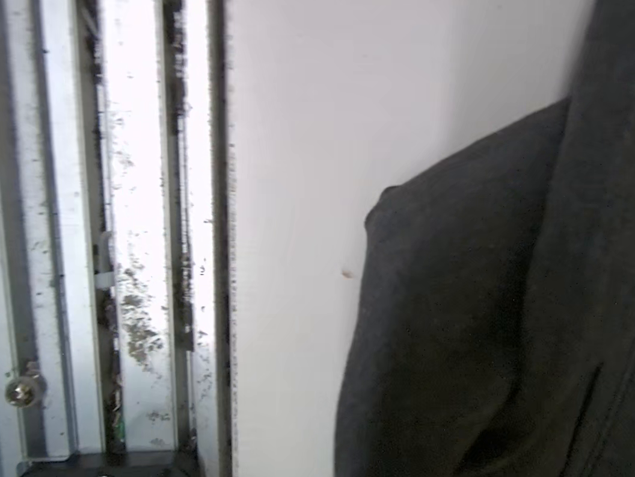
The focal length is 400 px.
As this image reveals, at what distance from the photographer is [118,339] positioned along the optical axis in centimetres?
17.7

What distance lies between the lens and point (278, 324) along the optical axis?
0.175 meters

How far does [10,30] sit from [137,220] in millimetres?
73

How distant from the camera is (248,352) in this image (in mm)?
177

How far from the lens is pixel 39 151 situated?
0.164m

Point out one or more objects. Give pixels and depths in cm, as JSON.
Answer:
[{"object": "metal rail", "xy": [138, 223], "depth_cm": 16.9}]

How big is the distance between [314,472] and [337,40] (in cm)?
17.5

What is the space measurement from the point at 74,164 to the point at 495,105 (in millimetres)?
168

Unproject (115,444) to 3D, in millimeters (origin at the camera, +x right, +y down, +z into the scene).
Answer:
(-85, 83, 180)

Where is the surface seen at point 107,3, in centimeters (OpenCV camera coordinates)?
(-7.4, -7.9, 16.0)

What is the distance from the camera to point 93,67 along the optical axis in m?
0.163

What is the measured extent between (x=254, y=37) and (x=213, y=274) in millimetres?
89

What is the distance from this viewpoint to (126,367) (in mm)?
175

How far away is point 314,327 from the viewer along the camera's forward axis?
0.576 ft

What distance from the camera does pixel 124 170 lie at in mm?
167
